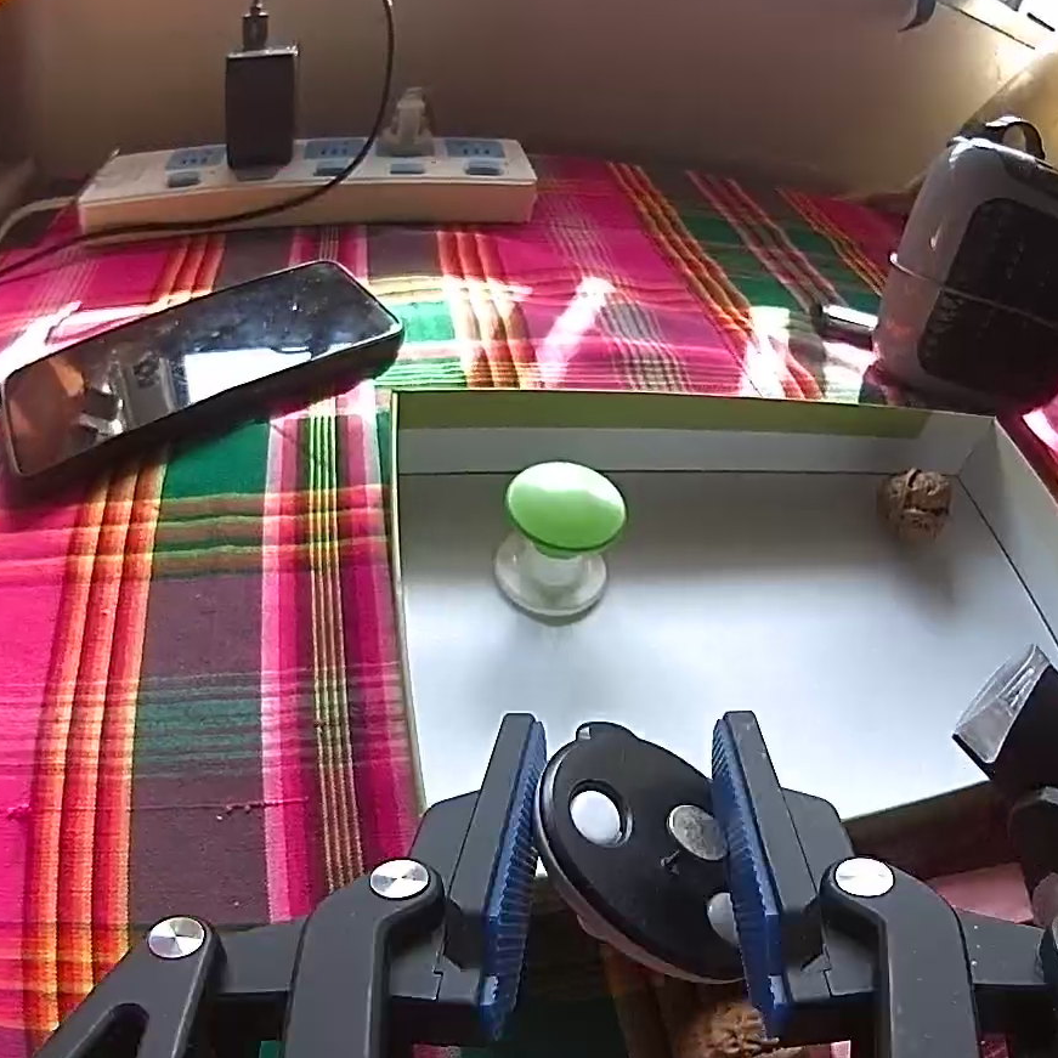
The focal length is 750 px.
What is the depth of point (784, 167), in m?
0.55
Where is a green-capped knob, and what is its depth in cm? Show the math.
Position in the image: (561, 505)
Opposite edges: (507, 508), (626, 508)
Span in the image = 626 - 507 = 119 px
True span ≈ 3.3 cm
Distance from the camera = focal length × true span / span in the image = 750 × 3.3 / 119 = 20.8 cm
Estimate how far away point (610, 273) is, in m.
0.36
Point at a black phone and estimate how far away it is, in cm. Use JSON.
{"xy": [305, 331], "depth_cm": 26.4}
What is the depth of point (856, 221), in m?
0.53
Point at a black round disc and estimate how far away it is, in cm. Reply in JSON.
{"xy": [641, 867], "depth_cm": 10.3}
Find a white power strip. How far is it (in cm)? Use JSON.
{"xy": [474, 176], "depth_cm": 36.2}
